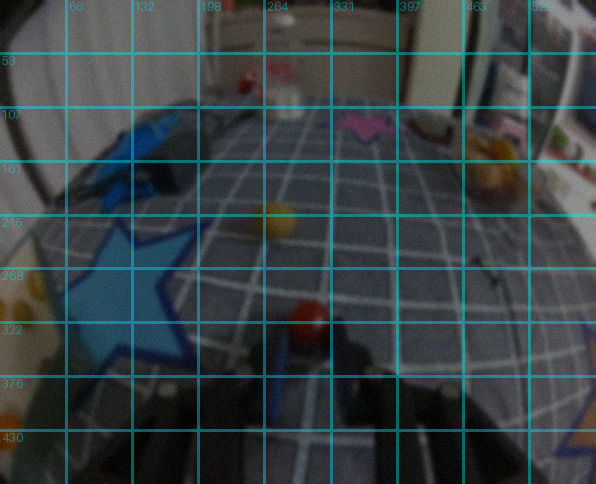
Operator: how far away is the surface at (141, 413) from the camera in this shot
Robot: around 4.9 centimeters
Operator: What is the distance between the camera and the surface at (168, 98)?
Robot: around 97.8 centimeters
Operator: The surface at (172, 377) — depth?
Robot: around 10.6 centimeters
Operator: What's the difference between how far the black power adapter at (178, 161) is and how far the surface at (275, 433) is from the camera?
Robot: around 11.3 centimeters
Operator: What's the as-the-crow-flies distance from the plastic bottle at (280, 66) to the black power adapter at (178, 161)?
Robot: around 18.9 centimeters
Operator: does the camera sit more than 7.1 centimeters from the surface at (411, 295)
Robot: yes
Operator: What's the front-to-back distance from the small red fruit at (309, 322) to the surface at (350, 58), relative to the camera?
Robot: around 93.5 centimeters
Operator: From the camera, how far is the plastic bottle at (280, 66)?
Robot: around 26.8 centimeters
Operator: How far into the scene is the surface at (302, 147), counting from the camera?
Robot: around 26.1 centimeters
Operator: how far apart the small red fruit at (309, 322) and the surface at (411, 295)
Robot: around 6.7 centimeters
